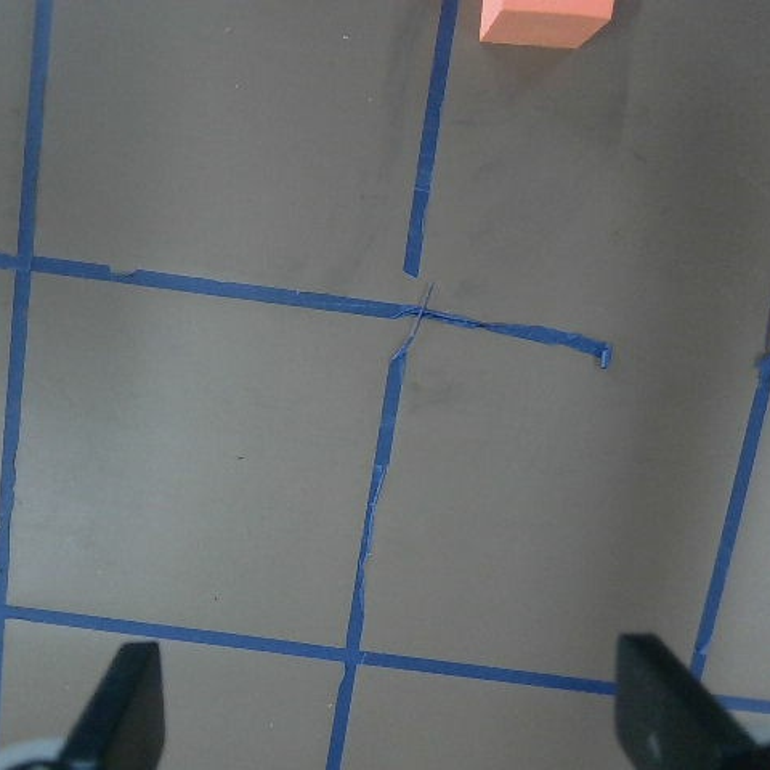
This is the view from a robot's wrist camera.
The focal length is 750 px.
From the current fingertip position, the orange block at (538, 31) is reached by moving 103 mm to the right, 230 mm up and 283 mm forward.
